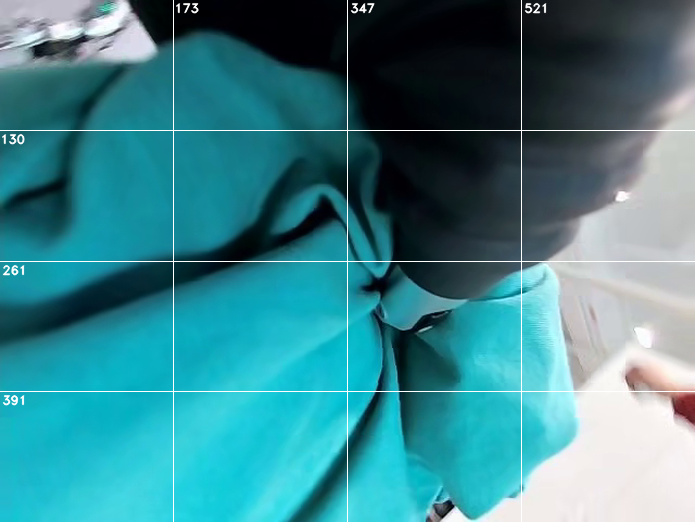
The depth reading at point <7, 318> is 2.9in.
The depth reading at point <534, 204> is 3.1in.
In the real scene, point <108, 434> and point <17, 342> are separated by 0.9in, point to point.
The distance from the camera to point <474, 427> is 4.6in.
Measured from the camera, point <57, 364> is 2.4in away.
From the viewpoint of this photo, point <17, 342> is 2.4in away.
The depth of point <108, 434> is 2.6in.
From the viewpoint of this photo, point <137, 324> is 2.7in away.
